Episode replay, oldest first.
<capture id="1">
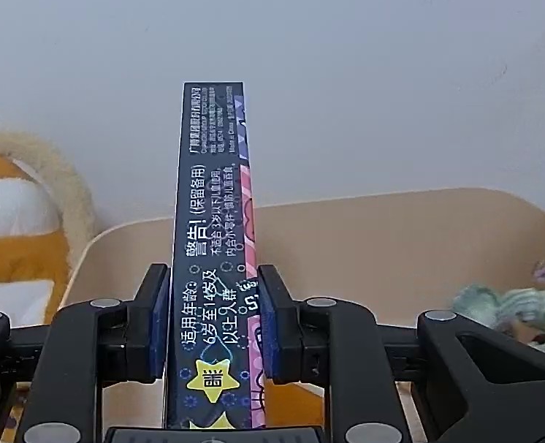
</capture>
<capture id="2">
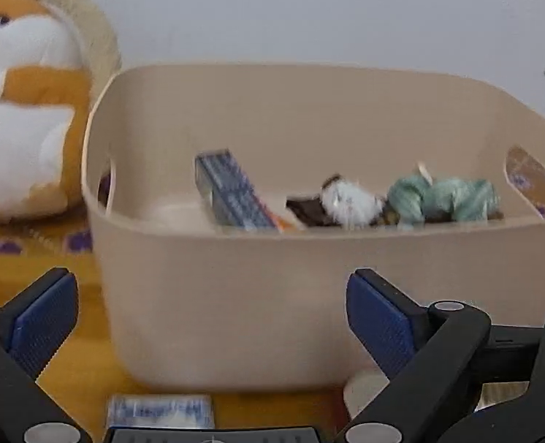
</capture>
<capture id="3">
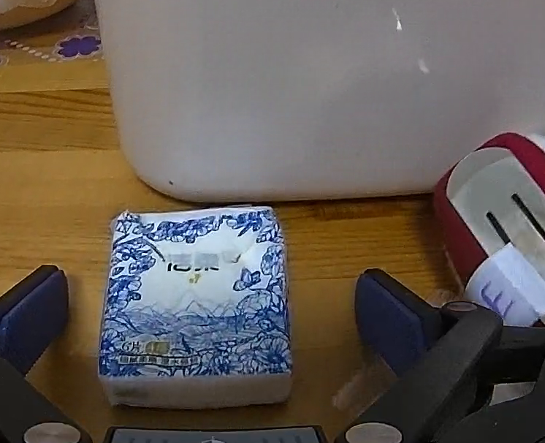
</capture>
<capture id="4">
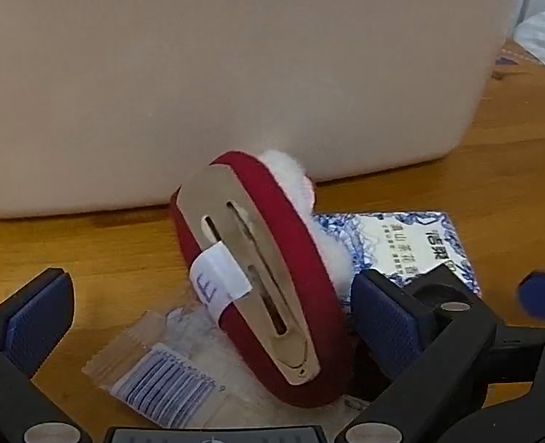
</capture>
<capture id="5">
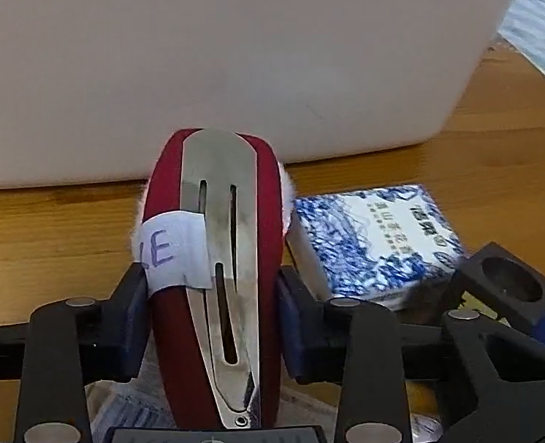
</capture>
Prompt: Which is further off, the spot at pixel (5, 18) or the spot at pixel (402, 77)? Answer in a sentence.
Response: From the camera's viewpoint, the farther of the spot at pixel (5, 18) and the spot at pixel (402, 77) is the spot at pixel (402, 77).

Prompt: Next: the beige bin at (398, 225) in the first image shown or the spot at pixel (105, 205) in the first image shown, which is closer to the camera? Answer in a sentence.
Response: Of the beige bin at (398, 225) in the first image shown and the spot at pixel (105, 205) in the first image shown, the shallower in depth is the beige bin at (398, 225) in the first image shown.

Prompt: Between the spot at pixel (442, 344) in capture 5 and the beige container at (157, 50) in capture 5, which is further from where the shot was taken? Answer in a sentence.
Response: Comparing the spot at pixel (442, 344) in capture 5 and the beige container at (157, 50) in capture 5, the more distant object is the beige container at (157, 50) in capture 5.

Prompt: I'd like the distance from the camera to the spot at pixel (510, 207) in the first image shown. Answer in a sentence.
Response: The distance from the camera to the spot at pixel (510, 207) in the first image shown is 14.2 inches.

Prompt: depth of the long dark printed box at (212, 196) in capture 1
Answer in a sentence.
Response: The range from the camera to the long dark printed box at (212, 196) in capture 1 is 6.2 inches.

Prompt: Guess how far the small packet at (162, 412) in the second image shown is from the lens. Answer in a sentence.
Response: From the lens, the small packet at (162, 412) in the second image shown is about 9.9 inches away.

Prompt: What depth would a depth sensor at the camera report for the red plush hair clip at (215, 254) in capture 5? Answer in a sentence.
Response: Relative to the camera, the red plush hair clip at (215, 254) in capture 5 sits at a depth of 5.7 inches.

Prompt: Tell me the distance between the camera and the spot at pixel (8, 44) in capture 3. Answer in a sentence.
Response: The spot at pixel (8, 44) in capture 3 appears at a camera distance of 10.8 inches.

